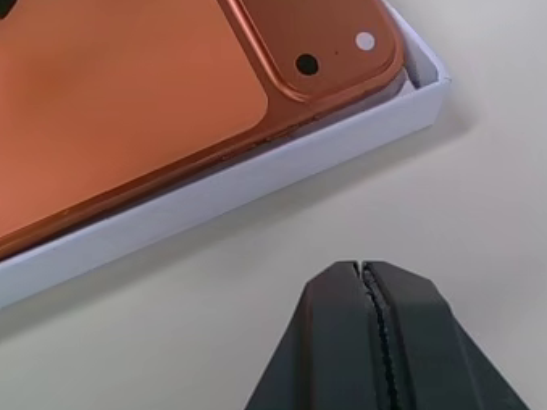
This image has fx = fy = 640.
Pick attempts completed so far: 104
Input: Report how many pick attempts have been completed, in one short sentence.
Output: 104 pick attempts have been completed.
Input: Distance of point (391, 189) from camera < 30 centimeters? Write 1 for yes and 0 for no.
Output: 1
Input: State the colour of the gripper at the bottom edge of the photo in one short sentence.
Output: The gripper is dark grey, nearly black.
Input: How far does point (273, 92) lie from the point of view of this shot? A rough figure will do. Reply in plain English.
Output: The estimated depth of point (273, 92) from the camera is 19 centimeters.
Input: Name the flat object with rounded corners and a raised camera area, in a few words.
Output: A smartphone
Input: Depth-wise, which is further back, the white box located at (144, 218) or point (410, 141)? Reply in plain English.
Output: Looking at the white box located at (144, 218) and point (410, 141), the one further back is point (410, 141).
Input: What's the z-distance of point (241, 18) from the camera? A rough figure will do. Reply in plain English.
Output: In camera coordinates, point (241, 18) has a depth of 19 centimeters.
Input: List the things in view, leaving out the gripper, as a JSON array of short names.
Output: ["phone", "box", "table surface"]
